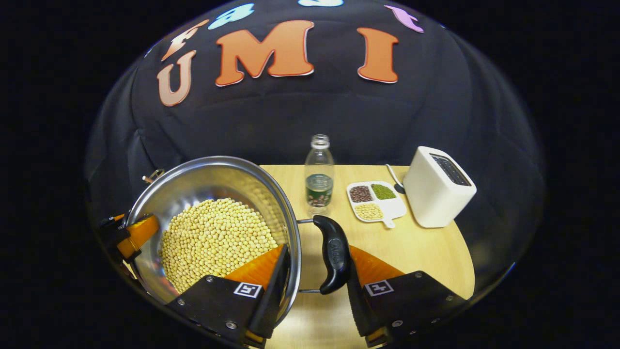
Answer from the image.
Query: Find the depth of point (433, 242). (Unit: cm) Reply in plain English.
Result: Point (433, 242) sits about 27.4 centimetres away.
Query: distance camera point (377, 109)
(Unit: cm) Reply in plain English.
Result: Estimated at 49.5 centimetres.
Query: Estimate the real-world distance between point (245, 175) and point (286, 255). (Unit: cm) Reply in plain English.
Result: Best guess: 12.0 centimetres.
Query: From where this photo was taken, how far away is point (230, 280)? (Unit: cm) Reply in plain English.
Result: Point (230, 280) sits about 6.1 centimetres away.
